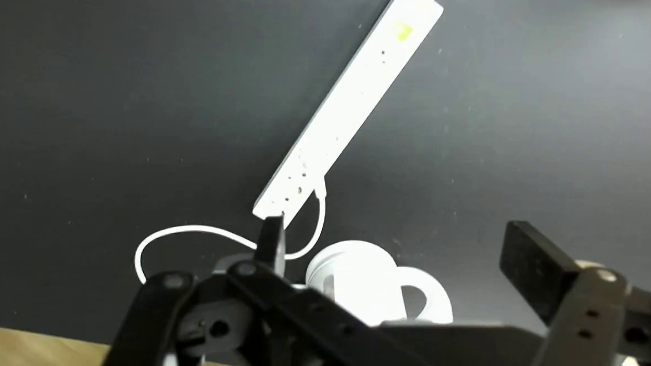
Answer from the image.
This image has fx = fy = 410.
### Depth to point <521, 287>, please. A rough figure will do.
15 centimeters

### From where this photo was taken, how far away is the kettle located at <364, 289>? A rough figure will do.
49 centimeters

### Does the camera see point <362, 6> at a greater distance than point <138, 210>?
no

